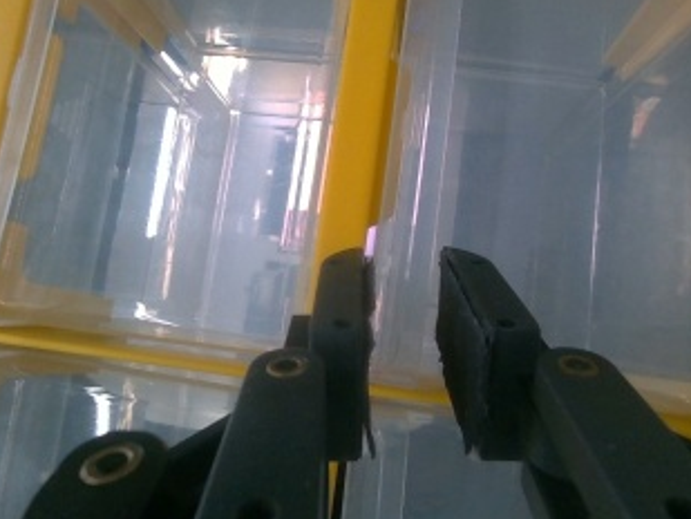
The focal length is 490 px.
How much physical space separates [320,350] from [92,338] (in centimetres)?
5.6

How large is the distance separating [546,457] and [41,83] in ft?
0.399

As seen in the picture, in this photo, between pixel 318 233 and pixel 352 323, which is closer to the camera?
pixel 352 323

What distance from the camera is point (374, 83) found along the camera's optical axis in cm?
9.7

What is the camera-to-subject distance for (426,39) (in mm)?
102

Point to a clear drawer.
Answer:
(553,193)

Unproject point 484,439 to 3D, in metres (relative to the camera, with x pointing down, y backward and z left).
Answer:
(0.028, -0.073, -0.021)

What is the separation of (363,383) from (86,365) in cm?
6.3

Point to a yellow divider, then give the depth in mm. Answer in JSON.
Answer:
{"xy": [352, 159], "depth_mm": 96}

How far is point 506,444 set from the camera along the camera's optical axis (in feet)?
0.239

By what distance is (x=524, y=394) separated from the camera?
2.81 inches

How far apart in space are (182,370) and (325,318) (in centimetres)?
4.0

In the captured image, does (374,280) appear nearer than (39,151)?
Yes

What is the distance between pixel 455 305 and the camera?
3.29 inches

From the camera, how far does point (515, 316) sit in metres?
0.072

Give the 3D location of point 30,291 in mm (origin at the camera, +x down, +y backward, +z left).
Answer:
(7, -110, 72)

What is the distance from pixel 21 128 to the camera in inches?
3.98

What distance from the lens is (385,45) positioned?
0.323 feet

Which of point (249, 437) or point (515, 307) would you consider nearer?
point (249, 437)
